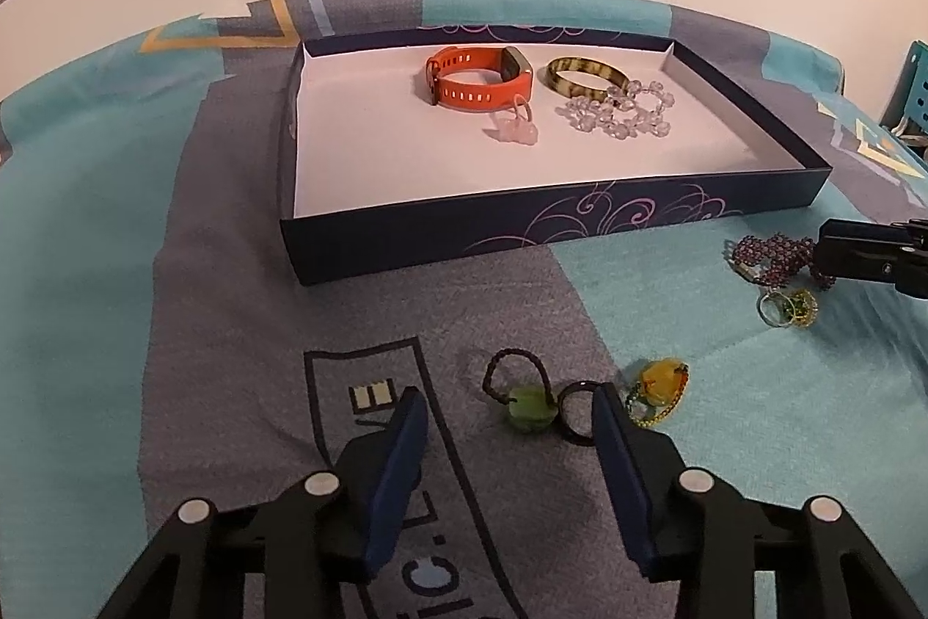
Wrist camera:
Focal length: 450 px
Suppose someone stood far beyond both objects, looking straight back toward the camera. Which would be nearer to them, the orange watch or the green pendant? -> the orange watch
If you set aside whichever of the green pendant and the orange watch is farther from the camera, is the green pendant what remains? -> yes
Cutting away the image from the bottom up, is the orange watch gone before the green pendant? -> no
